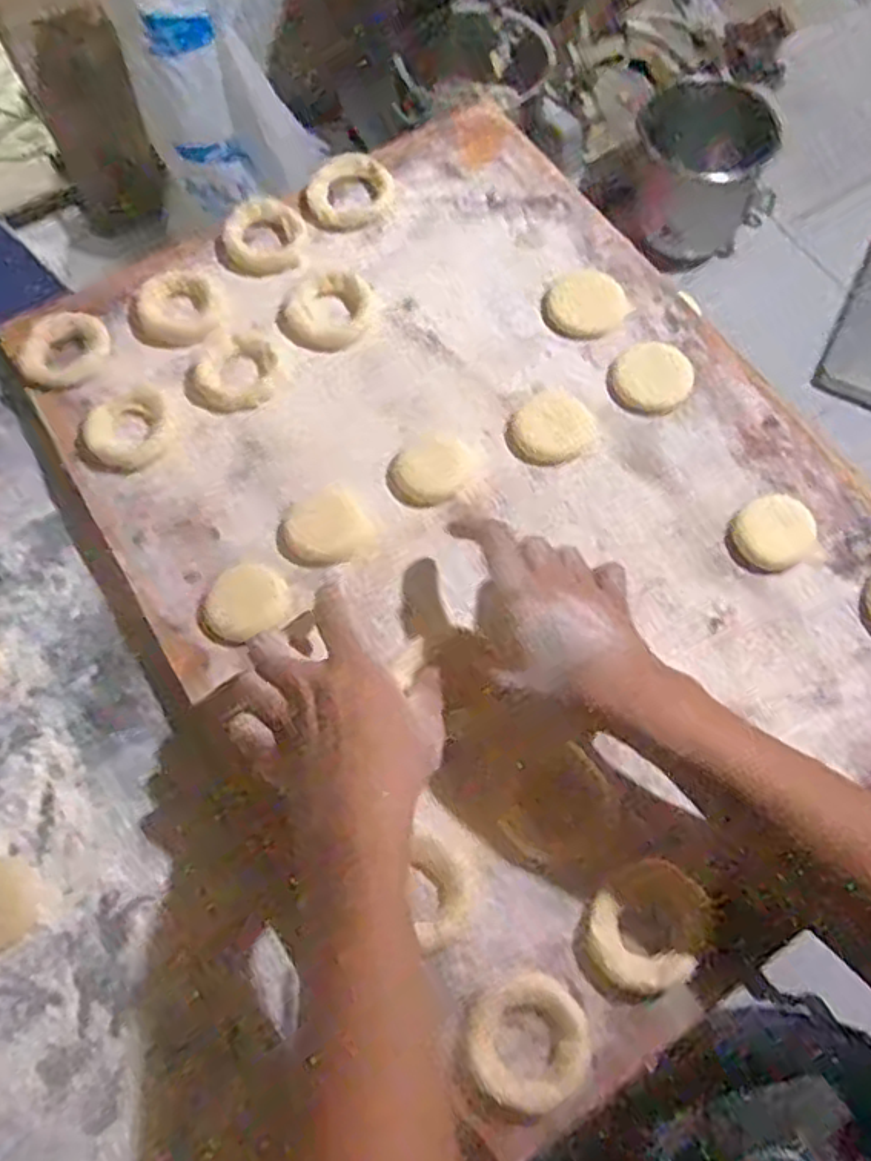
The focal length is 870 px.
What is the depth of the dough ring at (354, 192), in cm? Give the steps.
Edge pixels: (301, 197), (396, 197)
Physical size ≈ 7.4 cm
Size in the image = 396 - 301 = 95 px
Distance from the camera = focal length · physical size / size in the image = 870 · 7.4 / 95 = 67.8 cm
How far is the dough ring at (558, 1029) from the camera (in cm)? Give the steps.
Edge pixels: (527, 972), (527, 1120)
Physical size ≈ 7.4 cm
Size in the image = 1120 - 972 = 148 px
Distance from the camera = focal length · physical size / size in the image = 870 · 7.4 / 148 = 43.5 cm
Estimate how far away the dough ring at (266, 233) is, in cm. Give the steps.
Edge pixels: (217, 237), (306, 236)
Physical size ≈ 6.7 cm
Size in the image = √((306 - 217)² + (237 - 236)²) = 89 px
Distance from the camera = focal length · physical size / size in the image = 870 · 6.7 / 89 = 65.5 cm
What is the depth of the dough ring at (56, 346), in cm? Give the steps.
Edge pixels: (15, 353), (111, 353)
Physical size ≈ 6.7 cm
Size in the image = 111 - 15 = 96 px
Distance from the camera = focal length · physical size / size in the image = 870 · 6.7 / 96 = 60.7 cm
